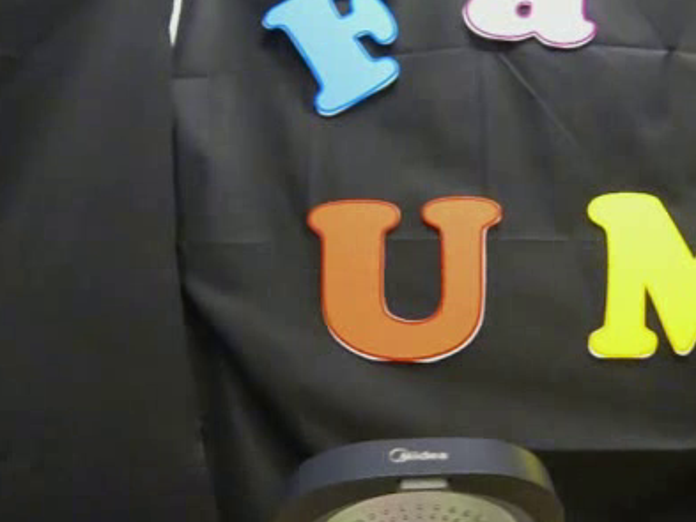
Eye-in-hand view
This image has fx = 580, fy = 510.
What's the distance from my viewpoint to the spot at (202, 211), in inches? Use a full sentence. Seen from the camera, the spot at (202, 211) lies at a depth of 40.2 inches.
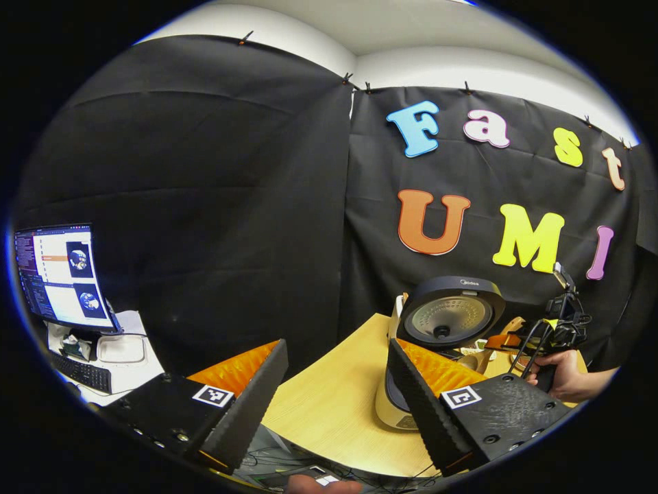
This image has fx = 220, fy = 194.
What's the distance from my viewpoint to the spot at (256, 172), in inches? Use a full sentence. Seen from the camera, the spot at (256, 172) lies at a depth of 27.8 inches.
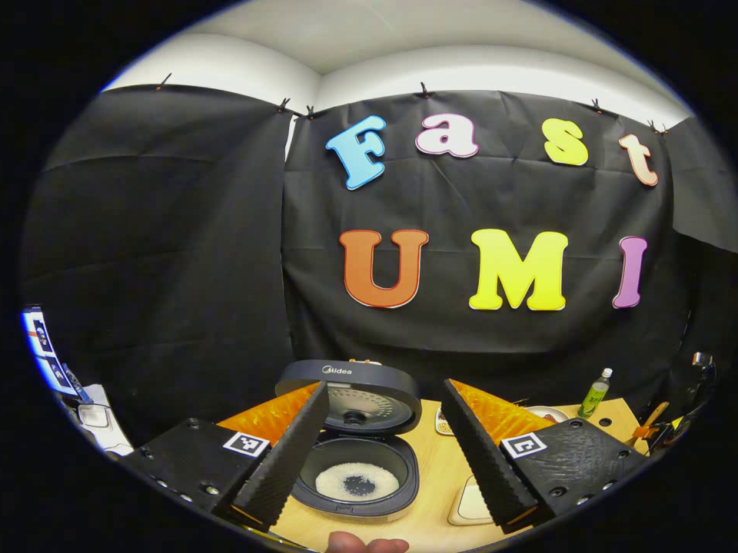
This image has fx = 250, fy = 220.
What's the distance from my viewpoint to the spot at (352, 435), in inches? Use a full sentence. Seen from the camera, the spot at (352, 435) lies at a depth of 13.7 inches.
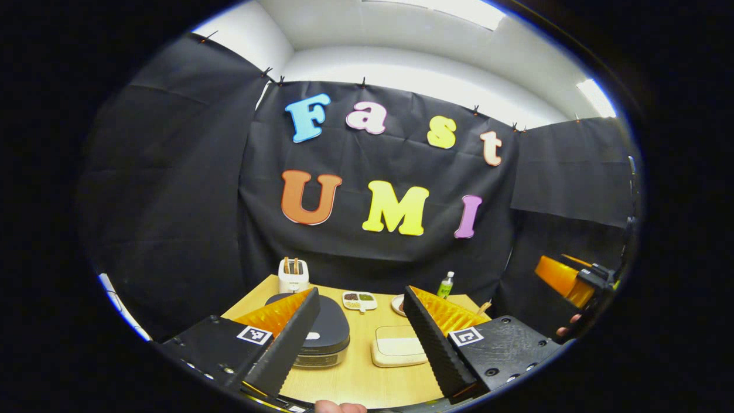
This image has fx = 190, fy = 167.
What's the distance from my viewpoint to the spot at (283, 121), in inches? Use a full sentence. Seen from the camera, the spot at (283, 121) lies at a depth of 35.9 inches.
